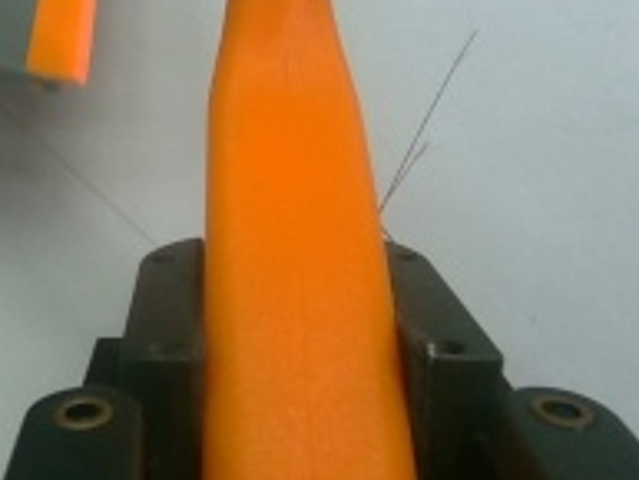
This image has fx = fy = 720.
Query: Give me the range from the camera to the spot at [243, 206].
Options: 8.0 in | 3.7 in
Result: 3.7 in
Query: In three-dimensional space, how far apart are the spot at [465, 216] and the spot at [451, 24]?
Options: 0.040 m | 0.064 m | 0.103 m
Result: 0.103 m
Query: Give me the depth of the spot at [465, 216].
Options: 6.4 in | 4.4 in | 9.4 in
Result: 9.4 in
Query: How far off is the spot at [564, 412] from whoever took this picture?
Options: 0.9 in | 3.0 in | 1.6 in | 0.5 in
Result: 3.0 in
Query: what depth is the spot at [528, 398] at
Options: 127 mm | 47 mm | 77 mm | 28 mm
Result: 77 mm
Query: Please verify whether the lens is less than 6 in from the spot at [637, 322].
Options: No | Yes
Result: No
